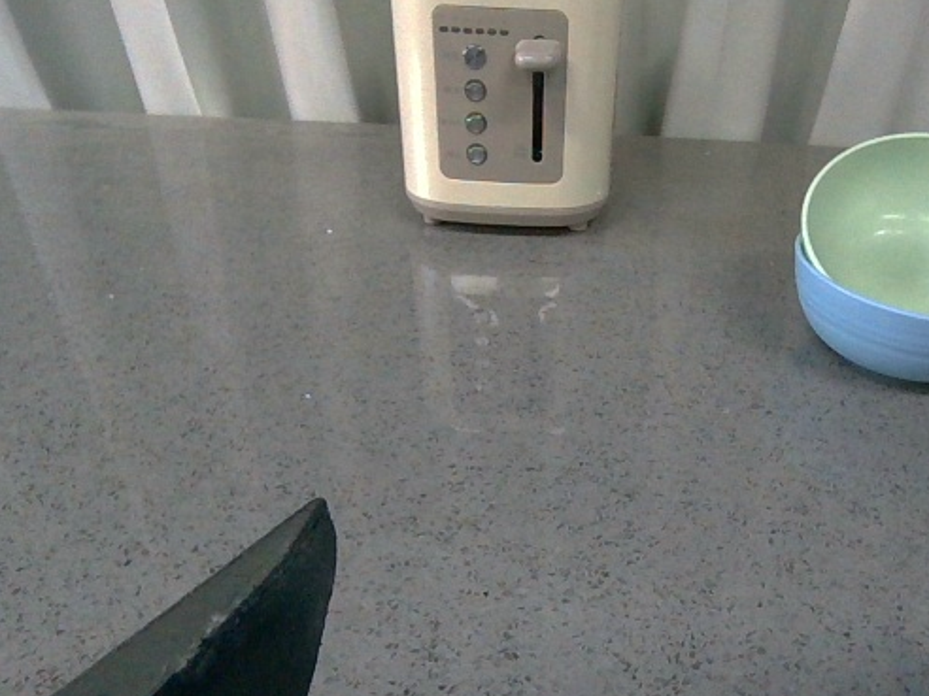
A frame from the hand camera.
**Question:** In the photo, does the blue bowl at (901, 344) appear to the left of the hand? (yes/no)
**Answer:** no

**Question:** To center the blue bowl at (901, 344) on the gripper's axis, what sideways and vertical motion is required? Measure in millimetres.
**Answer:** right by 151, down by 101

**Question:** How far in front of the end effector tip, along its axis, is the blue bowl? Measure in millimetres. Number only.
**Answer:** 242

